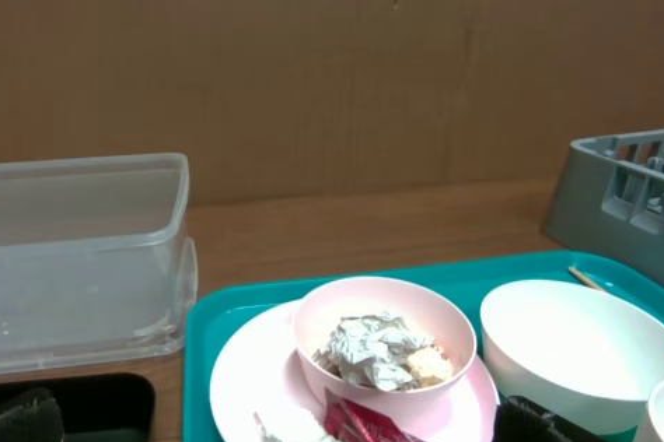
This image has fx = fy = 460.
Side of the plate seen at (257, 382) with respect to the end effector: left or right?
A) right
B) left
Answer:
B
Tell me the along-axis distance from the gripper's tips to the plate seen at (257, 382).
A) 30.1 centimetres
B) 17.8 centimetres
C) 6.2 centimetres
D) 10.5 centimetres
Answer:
B
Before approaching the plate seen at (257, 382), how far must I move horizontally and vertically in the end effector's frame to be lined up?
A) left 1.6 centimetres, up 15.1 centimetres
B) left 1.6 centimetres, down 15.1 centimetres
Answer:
B
